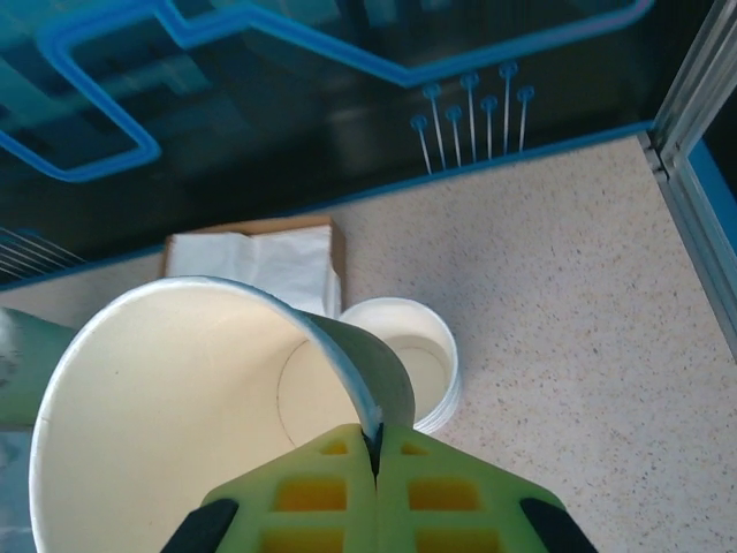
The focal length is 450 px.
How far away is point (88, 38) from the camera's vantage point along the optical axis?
344 mm

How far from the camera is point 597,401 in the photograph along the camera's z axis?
42.0 cm

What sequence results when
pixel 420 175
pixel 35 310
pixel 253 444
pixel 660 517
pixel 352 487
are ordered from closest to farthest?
pixel 352 487
pixel 253 444
pixel 660 517
pixel 420 175
pixel 35 310

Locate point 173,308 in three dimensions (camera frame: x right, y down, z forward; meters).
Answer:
(-0.051, 0.007, 0.117)

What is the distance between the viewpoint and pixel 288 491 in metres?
0.070

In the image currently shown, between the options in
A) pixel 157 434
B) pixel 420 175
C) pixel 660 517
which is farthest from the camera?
pixel 420 175

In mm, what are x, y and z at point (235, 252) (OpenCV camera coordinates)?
(-154, -32, 514)

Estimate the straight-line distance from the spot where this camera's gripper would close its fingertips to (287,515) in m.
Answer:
0.036

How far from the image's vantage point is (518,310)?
1.530 ft

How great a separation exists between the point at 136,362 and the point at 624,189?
1.671 ft

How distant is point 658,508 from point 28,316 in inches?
23.59

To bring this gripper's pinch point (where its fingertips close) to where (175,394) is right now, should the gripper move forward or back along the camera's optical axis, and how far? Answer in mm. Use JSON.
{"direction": "forward", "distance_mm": 46}

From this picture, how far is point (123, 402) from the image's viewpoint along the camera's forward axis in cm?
12.4

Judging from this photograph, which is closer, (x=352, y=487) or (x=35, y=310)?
(x=352, y=487)

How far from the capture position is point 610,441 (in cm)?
40.6

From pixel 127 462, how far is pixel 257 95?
368mm

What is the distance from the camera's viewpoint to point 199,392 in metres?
0.147

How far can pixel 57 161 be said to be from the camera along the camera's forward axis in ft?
1.505

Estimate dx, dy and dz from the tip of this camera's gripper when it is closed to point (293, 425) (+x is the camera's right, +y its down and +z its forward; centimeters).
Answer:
(-3.4, 2.6, 9.7)

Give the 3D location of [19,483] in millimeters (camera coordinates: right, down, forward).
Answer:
(-360, 207, 458)

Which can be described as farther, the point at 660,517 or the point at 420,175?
the point at 420,175

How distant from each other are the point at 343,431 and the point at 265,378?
0.333 ft

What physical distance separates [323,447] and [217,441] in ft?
0.297

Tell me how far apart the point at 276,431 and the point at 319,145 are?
371 millimetres

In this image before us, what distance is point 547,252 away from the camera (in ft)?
1.575

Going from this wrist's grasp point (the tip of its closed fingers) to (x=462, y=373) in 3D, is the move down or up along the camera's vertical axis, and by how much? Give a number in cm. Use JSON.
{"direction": "down", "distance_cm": 6.0}

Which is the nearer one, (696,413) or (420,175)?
(696,413)
